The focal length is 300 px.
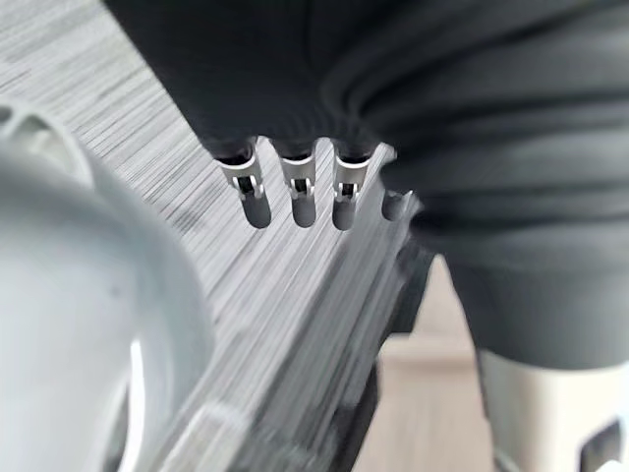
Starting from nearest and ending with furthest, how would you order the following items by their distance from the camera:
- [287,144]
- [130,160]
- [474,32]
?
[474,32] → [287,144] → [130,160]

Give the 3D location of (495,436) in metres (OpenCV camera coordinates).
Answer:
(0.048, 0.052, 0.082)

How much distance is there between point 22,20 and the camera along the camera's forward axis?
1.824 ft

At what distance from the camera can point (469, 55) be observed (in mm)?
46

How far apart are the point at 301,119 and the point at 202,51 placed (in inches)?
1.04

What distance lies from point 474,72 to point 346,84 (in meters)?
0.024

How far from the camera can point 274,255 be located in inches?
23.78

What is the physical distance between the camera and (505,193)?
0.176 feet

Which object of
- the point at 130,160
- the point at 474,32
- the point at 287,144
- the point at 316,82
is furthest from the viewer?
the point at 130,160

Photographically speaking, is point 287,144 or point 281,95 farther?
point 287,144

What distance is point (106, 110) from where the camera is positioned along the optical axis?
1.809 feet

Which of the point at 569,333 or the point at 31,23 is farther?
the point at 31,23

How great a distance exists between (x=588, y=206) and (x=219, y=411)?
0.602 meters

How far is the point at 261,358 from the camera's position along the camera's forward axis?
22.31 inches

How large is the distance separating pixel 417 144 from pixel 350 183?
0.094 meters

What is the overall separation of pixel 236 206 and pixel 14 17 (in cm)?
56.2

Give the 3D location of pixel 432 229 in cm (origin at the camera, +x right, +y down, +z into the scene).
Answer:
(2.4, -0.3, 6.6)

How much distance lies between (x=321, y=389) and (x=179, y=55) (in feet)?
2.025

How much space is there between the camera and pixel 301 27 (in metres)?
0.054

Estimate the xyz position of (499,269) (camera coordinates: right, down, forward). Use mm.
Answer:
(36, 5, 61)

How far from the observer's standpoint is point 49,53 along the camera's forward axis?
555mm

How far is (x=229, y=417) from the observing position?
0.529 metres
